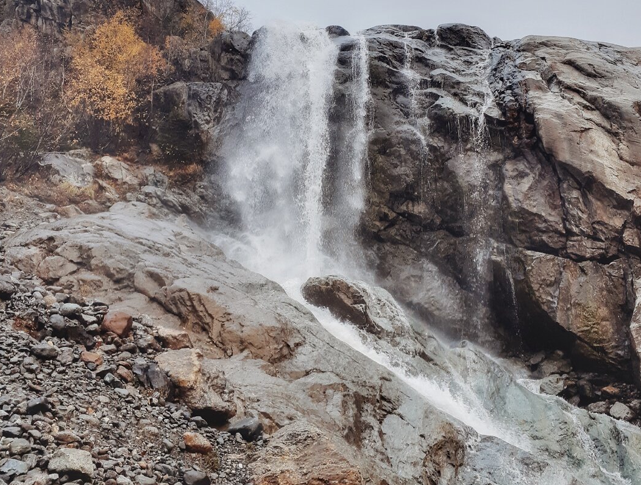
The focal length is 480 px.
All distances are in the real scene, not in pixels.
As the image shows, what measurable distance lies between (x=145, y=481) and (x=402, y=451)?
477 centimetres

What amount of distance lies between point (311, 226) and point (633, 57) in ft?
56.2

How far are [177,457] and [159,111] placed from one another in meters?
19.5

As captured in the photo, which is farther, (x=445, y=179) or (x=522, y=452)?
(x=445, y=179)

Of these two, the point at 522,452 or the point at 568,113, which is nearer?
the point at 522,452

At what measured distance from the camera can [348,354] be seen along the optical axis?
33.5 ft

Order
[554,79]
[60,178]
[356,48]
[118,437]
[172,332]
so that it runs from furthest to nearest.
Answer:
[356,48] → [554,79] → [60,178] → [172,332] → [118,437]

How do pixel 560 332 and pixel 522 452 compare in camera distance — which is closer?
pixel 522 452

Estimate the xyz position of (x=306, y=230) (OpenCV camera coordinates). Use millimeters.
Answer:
(-582, -531, 20719)

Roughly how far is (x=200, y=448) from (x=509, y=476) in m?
5.83

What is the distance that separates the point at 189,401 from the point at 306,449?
5.90ft

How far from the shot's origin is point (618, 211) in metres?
16.5

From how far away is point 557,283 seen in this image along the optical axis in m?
16.6

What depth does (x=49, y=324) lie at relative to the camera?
7.23 m

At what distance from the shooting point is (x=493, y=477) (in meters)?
8.64

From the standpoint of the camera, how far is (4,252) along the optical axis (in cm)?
1021

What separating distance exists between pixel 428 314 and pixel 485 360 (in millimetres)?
4593

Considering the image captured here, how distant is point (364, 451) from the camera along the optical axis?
8.19m

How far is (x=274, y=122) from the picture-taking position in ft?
74.4

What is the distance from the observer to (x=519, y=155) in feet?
60.9

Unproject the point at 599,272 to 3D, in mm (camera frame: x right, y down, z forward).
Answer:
(9832, 1049, 16516)

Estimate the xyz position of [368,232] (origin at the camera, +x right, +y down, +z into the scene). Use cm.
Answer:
(207, -44, 2031)

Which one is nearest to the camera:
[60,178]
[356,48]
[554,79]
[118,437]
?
[118,437]
